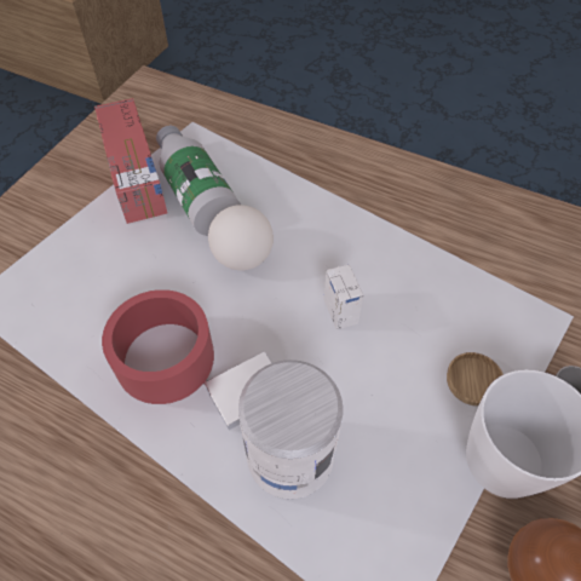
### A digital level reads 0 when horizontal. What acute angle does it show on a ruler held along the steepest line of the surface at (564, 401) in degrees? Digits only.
85

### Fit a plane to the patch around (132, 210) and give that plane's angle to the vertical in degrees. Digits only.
0

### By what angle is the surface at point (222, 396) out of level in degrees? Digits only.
1

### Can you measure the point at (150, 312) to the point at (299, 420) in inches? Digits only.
8.5

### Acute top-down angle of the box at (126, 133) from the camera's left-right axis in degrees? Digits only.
70

